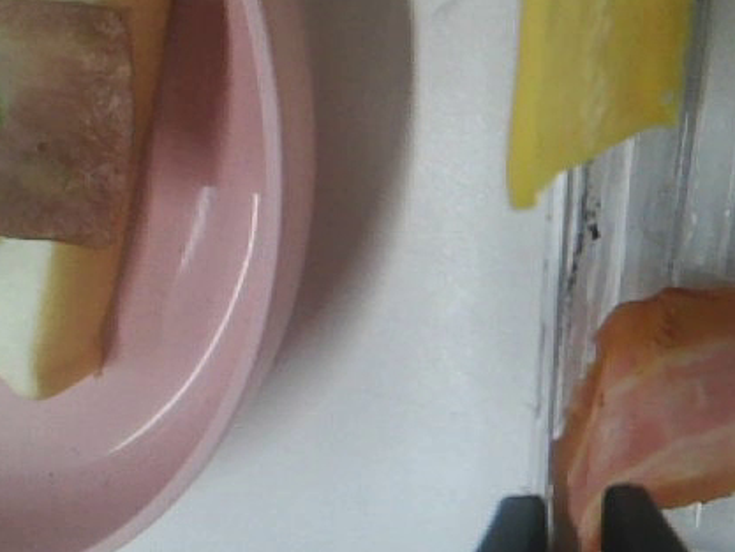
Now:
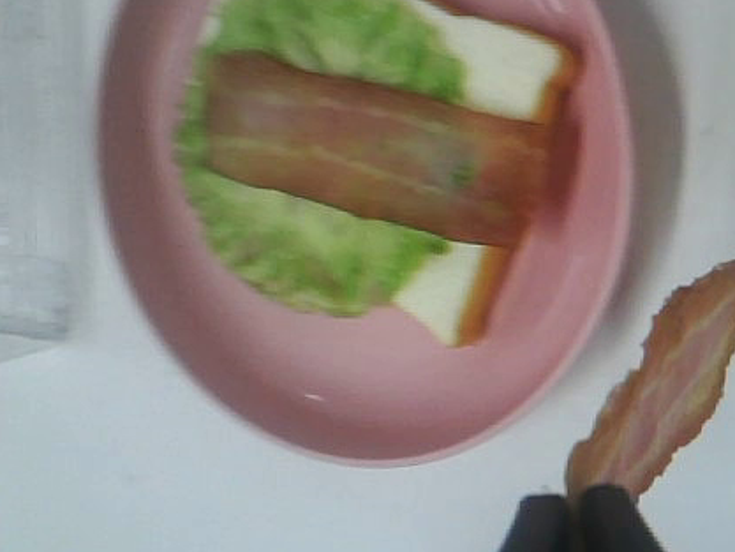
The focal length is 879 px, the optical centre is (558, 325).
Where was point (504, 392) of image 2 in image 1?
[154, 455]
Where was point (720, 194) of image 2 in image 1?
[475, 119]
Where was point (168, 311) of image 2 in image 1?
out of view
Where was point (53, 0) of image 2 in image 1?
out of view
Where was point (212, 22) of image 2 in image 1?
out of view
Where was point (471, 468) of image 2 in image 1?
[138, 546]
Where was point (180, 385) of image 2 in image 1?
out of view
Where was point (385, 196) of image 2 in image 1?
out of view
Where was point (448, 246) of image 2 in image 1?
out of view
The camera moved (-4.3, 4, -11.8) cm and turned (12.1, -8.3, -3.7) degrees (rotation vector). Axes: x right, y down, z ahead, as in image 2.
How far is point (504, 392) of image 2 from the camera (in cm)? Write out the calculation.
In image 1: (154, 455)
Lens distortion: small
With the camera's turn undone = (154, 455) rotated by (-12.1, 8.3, 3.7) degrees = (270, 618)
Disparity in x = 270 - 504 = -234 px
Pixels from centre = 270 - 558 = -288 px
Depth = (focal length * move right - pixels from centre * move ahead) / disparity = (879 * (-4.3) - (-288) * (-11.8)) / (-234) = (-3779.7 - 3398.4) / (-234) = -7178.1 / (-234) = 30.7 cm
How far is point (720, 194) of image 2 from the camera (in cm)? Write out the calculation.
In image 1: (475, 119)
Lens distortion: small
With the camera's turn undone = (475, 119) rotated by (-12.1, 8.3, 3.7) degrees = (611, 308)
Disparity in y = 308 - 194 = 114 px
Pixels from centre = 308 - 325 = -17 px
Depth = (focal length * move down - pixels from centre * move ahead) / disparity = (879 * 4 - (-17) * (-11.8)) / 114 = (3516 - 200.6) / 114 = 3315.4 / 114 = 29.1 cm
